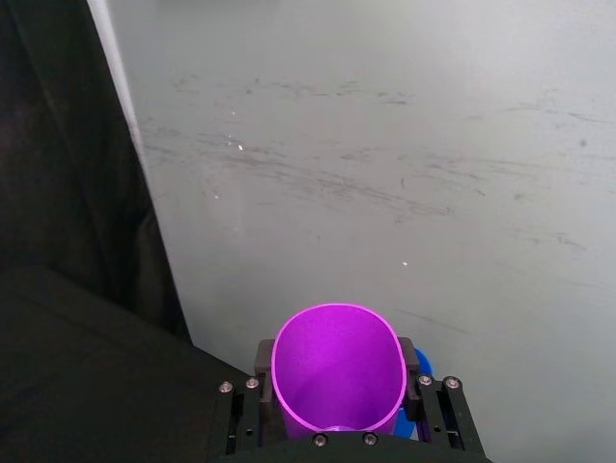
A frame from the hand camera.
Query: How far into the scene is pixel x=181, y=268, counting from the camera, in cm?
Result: 97.1 centimeters
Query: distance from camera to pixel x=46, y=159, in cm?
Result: 67.5 centimeters
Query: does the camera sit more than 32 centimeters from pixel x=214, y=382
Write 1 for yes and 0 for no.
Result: 1
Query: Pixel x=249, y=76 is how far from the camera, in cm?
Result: 60.2 centimeters
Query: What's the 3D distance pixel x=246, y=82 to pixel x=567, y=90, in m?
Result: 0.438 meters
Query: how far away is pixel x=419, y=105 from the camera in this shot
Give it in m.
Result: 0.471 meters
